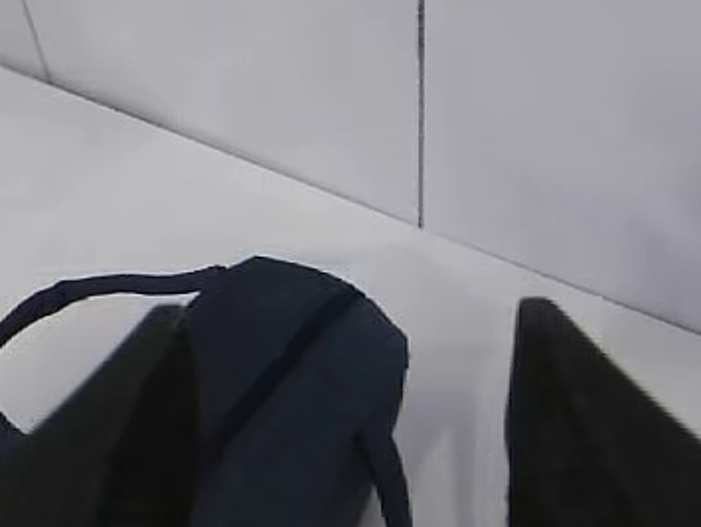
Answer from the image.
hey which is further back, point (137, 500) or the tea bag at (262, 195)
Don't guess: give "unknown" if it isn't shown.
unknown
Order point (557, 222) and point (589, 54) by distance to the camera: which is closest?
point (589, 54)
What's the distance to the bag at (291, 419) from the camera position? Roughly is fine. Don't guess: give "unknown" if it isn't shown.
about 45 centimeters
